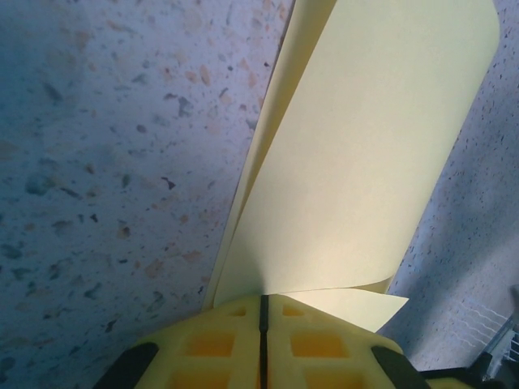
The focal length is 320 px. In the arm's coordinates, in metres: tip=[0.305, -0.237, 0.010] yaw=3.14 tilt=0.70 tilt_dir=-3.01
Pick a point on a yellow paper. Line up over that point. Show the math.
Yellow paper: at (381, 101)
Going straight down, the gripper lands at: (260, 306)
Gap right in the image ≈ 0.047 m
Gap up in the image ≈ 0.056 m
Image right, in the arm's axes = (cos(yaw), sin(yaw)) = (cos(3.14), sin(3.14)) = (-1.000, 0.002)
Image up, in the arm's axes = (-sin(yaw), cos(yaw)) = (-0.002, -1.000)
Move = gap right × image right + gap up × image up = 0.047 × (-1.000, 0.002) + 0.056 × (-0.002, -1.000) = (-0.047, -0.056) m
New position = tip + move = (0.305, -0.237) + (-0.047, -0.056) = (0.258, -0.293) m
Distance to move = √((-0.047)² + (-0.056)²) = 0.073 m
Lined up before the move (within 0.02 m)? 0.073 ≥ 0.02, so no
